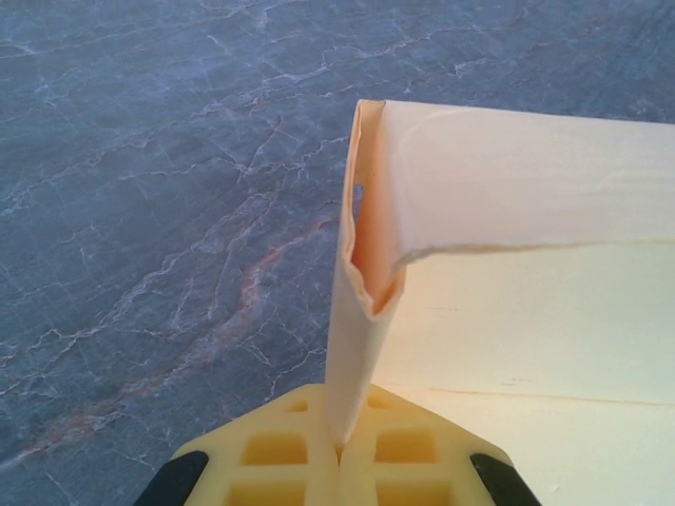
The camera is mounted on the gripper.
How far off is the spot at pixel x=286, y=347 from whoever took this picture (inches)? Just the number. 6.4
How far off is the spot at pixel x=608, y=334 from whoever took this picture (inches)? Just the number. 4.4
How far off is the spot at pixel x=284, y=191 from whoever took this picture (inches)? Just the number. 8.0
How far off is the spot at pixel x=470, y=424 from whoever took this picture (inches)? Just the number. 5.3
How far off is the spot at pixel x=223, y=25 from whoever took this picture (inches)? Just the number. 10.5
